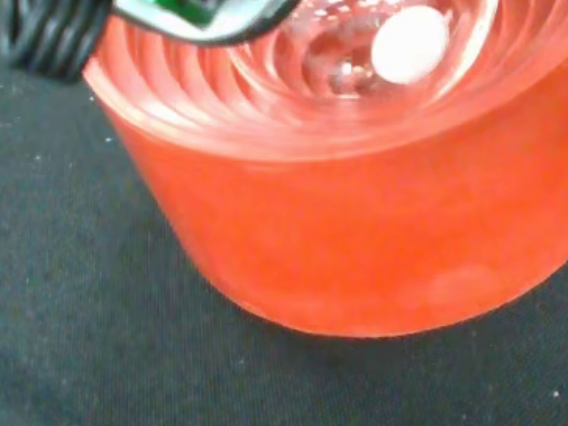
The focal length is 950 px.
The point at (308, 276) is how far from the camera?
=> 154mm.
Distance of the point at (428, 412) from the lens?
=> 156mm.
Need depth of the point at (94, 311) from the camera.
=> 185mm.
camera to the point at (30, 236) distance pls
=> 202mm.
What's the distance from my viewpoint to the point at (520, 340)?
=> 160mm.
